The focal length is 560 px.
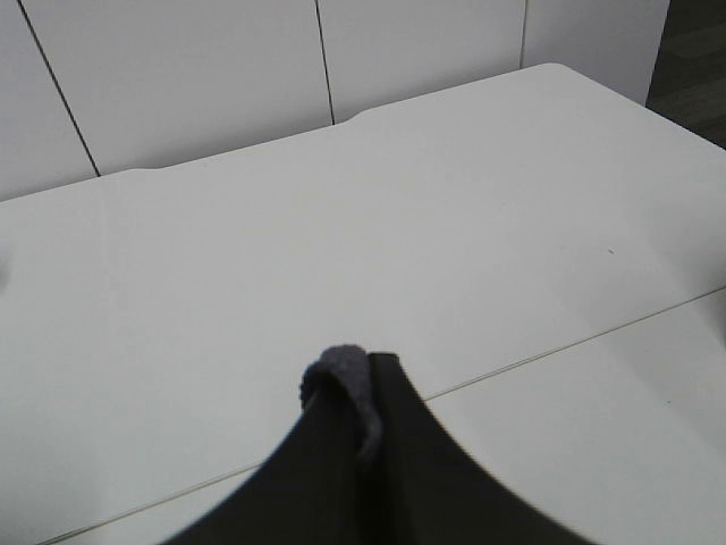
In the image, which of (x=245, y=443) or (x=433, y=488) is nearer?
(x=433, y=488)

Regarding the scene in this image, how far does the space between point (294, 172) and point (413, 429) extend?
2.617ft

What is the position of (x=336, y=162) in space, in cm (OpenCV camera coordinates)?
(-3.8, -13.2, 87.0)

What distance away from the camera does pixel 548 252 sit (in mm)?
658

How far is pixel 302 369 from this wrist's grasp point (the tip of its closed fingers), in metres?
0.45

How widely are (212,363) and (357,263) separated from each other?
8.08 inches

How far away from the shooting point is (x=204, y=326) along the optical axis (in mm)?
623

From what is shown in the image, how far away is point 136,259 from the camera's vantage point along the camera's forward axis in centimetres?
73.2

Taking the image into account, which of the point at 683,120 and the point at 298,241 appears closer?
the point at 298,241

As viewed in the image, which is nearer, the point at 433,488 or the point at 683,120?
the point at 433,488

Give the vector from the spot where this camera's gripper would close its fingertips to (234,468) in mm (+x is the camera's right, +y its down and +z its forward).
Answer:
(-109, 159, 366)

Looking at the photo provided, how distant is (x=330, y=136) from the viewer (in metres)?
0.94

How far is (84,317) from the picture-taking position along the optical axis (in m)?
0.66

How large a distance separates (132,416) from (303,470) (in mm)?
529

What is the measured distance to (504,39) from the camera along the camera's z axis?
1067mm

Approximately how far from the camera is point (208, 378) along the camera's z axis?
566 mm

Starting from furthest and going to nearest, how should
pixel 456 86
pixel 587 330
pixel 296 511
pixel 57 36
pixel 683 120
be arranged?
pixel 683 120
pixel 456 86
pixel 57 36
pixel 587 330
pixel 296 511

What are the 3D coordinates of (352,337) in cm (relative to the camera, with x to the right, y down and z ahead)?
(-0.9, 9.5, 58.7)

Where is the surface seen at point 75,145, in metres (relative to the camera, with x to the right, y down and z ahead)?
(-0.449, -0.160, 0.888)

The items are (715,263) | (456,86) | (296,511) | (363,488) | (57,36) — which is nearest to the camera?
(296,511)

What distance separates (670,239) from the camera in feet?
2.14

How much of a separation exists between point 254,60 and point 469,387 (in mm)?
638

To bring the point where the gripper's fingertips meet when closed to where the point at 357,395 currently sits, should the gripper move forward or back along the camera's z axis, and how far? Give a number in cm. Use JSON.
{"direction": "back", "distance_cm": 2.4}

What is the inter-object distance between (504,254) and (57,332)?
523 millimetres

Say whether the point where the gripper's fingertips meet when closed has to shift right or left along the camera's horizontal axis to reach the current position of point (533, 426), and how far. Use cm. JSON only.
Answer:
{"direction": "right", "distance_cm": 15.0}

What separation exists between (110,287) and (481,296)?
44.7 centimetres

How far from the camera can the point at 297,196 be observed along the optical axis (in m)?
0.81
